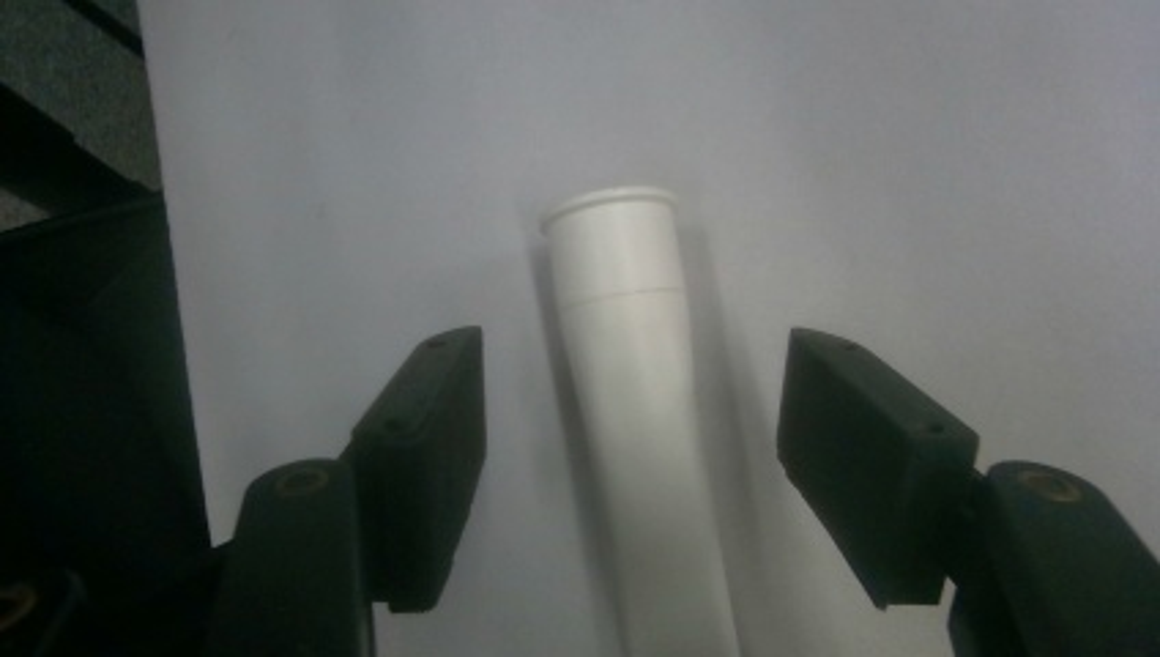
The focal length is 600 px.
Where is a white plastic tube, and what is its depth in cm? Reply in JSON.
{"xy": [611, 231], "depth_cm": 10.5}
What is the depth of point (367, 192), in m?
0.133
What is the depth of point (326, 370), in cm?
12.7
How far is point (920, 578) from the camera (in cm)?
6.9
